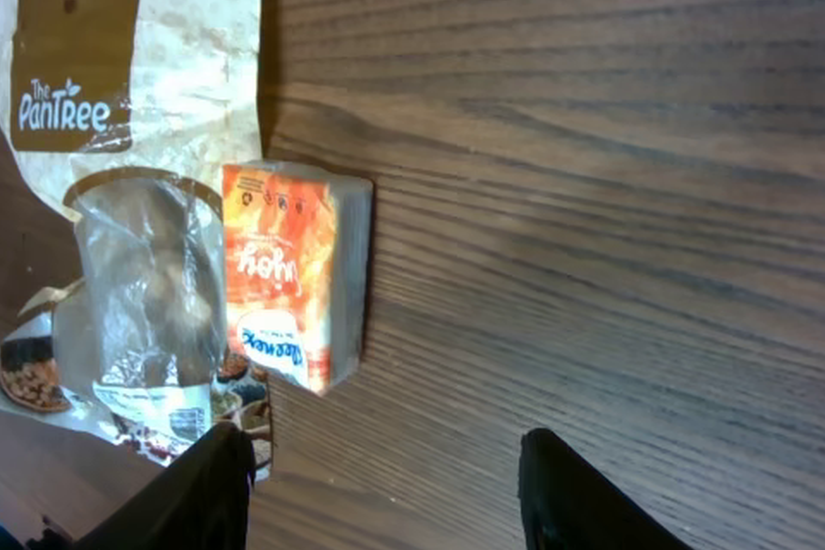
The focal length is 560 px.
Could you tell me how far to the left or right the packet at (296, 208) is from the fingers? Left by 3.3 cm
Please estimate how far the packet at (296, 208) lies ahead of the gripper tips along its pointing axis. 9.8 cm
